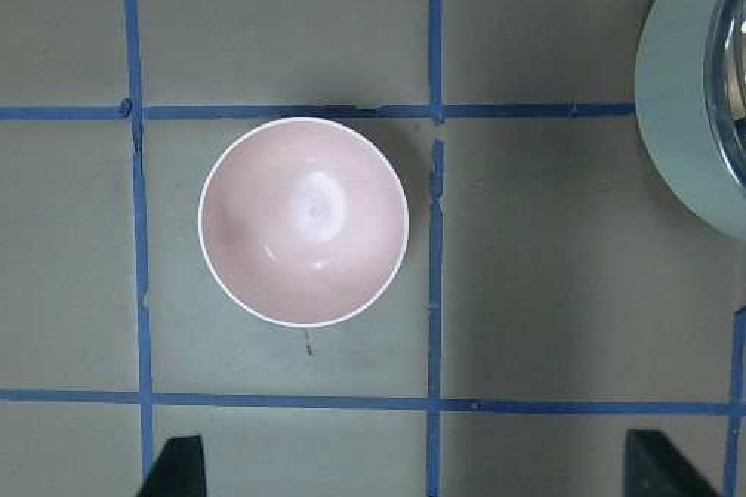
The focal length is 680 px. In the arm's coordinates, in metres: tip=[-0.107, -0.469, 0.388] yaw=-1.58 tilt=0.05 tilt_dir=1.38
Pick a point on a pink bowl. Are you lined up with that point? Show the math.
Pink bowl: pixel (304, 210)
Spot straight below the gripper: (399, 244)
Error right in the image ≈ -0.074 m
Error up in the image ≈ 0.018 m
Image right, in the arm's axes = (cos(yaw), sin(yaw)) = (cos(-1.58), sin(-1.58)) = (-0.009, -1.000)
Image up, in the arm's axes = (-sin(yaw), cos(yaw)) = (1.000, -0.009)
Move = error right × image right + error up × image up = -0.074 × (-0.009, -1.000) + 0.018 × (1.000, -0.009) = (0.019, 0.074) m
Target = tip + move = (-0.107, -0.469) + (0.019, 0.074) = (-0.088, -0.395) m
Distance to move = √(0.019² + 0.074²) = 0.076 m
Lined up (within 0.02 m)? 0.076 ≥ 0.02, so no
